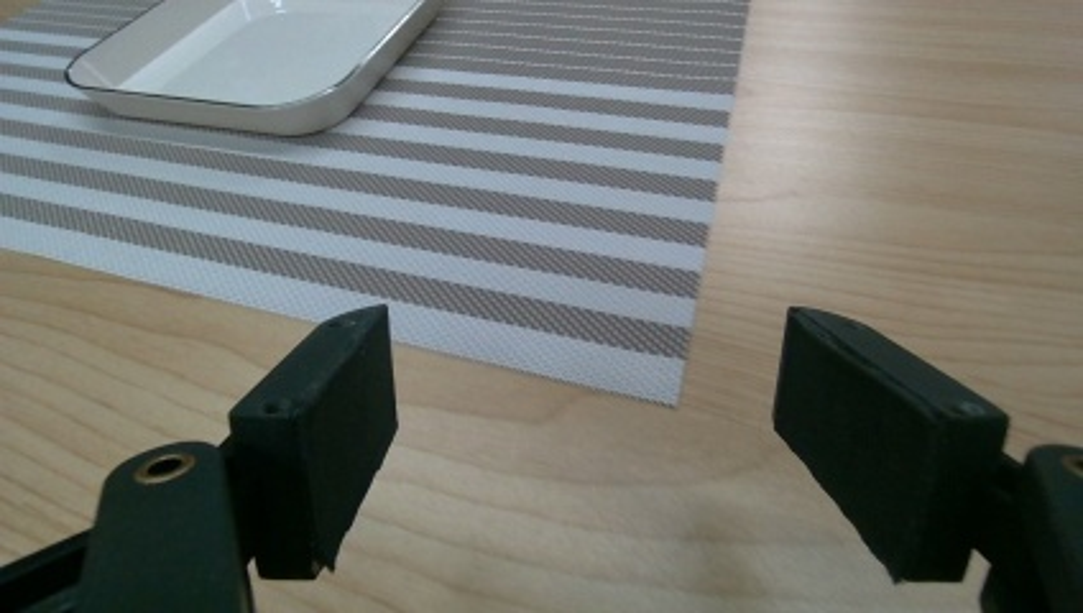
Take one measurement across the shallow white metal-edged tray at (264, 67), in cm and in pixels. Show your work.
Real size ≈ 15.1 cm
Edge pixels: (70, 67), (389, 67)
Apparent size = 389 - 70 = 319 px
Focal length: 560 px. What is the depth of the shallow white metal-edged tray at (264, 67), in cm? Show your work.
Distance from the camera = focal length · real size / apparent size = 560 · 15.1 / 319 = 26.5 cm
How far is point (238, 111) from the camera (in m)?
0.230
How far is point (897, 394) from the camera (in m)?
0.069
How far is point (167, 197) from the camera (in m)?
0.223
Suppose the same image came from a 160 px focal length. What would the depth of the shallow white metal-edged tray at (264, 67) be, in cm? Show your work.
Distance from the camera = focal length · real size / apparent size = 160 · 15.1 / 319 = 7.6 cm
